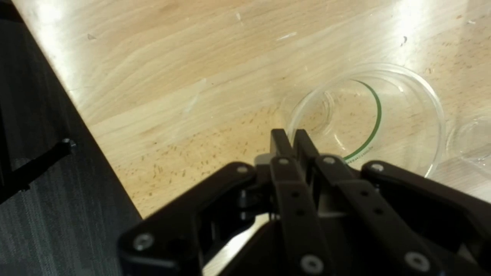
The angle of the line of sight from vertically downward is 15°.
